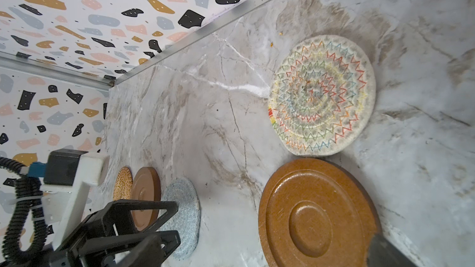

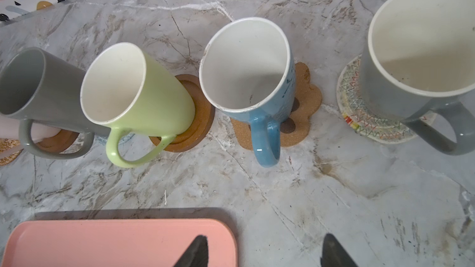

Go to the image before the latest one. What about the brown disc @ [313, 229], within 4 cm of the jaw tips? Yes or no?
no
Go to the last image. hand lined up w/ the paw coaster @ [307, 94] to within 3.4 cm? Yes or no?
no
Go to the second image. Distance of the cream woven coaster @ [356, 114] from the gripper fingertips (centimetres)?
approximately 19.3 cm
